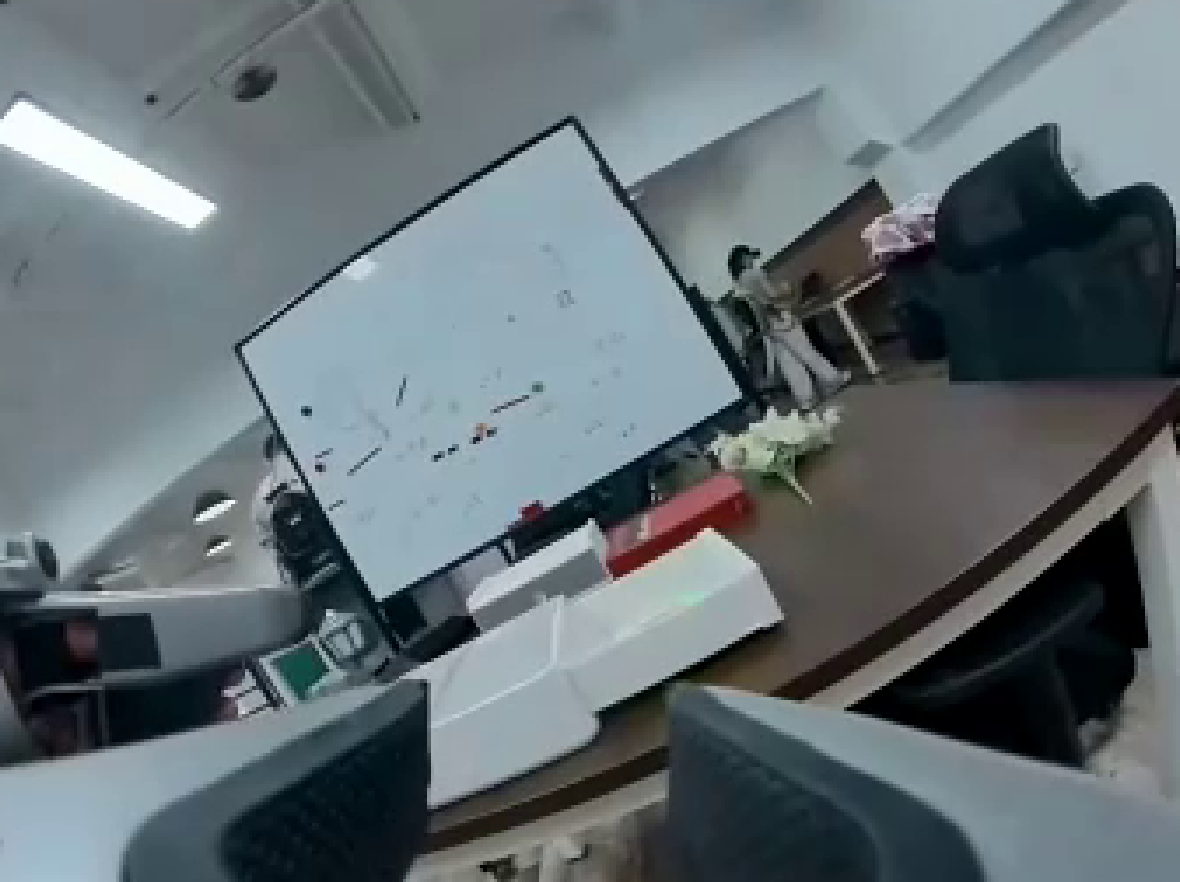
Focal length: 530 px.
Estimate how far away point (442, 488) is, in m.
1.42
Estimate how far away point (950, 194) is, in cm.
72.8
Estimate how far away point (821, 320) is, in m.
4.04
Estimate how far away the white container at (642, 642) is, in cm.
48.1
